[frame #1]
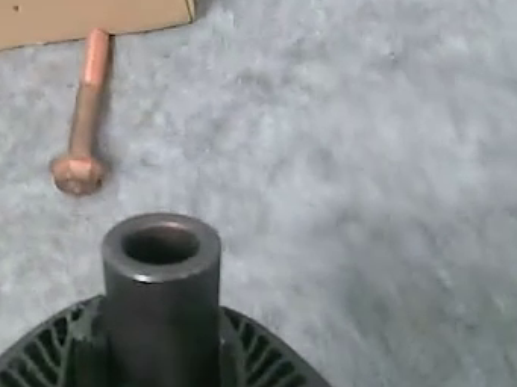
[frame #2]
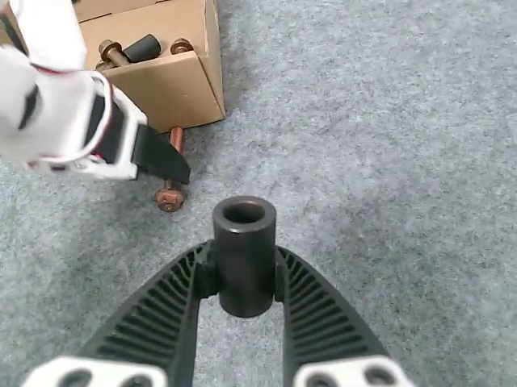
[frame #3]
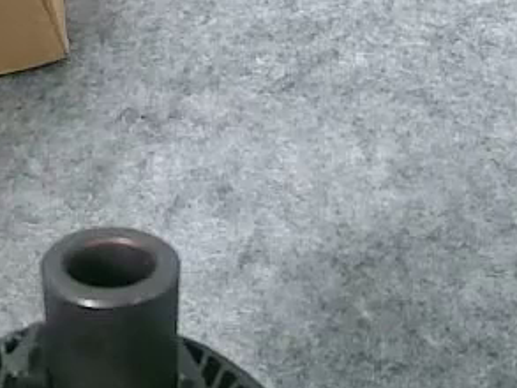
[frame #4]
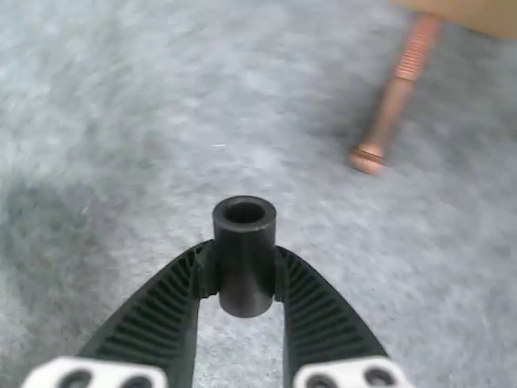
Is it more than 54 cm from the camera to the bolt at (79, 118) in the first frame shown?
no
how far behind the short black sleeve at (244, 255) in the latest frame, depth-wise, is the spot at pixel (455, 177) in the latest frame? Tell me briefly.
The spot at pixel (455, 177) in the latest frame is 7.1 cm farther back.
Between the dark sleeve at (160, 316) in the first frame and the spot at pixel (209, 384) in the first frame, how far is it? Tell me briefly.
About 2.1 cm, straight-line.
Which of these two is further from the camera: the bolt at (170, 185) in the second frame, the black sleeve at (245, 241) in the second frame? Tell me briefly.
The bolt, I'd say.
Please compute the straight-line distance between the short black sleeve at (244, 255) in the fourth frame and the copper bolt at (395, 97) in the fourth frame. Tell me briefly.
Close to 10.7 cm.
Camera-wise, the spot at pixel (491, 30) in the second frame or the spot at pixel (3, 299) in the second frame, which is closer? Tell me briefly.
The spot at pixel (3, 299) in the second frame is in front.
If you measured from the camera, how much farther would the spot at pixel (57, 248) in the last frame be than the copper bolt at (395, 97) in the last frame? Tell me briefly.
Looks like 3.8 cm.
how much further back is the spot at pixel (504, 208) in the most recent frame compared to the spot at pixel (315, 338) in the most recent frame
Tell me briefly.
The spot at pixel (504, 208) in the most recent frame is 9.8 cm farther back.
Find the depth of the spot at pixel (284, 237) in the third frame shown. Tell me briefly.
25.2 cm, roughly.
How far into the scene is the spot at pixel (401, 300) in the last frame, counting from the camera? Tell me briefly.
It's about 20.2 cm away.
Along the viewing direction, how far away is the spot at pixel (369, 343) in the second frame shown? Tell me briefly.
Roughly 8.5 cm from the viewpoint.
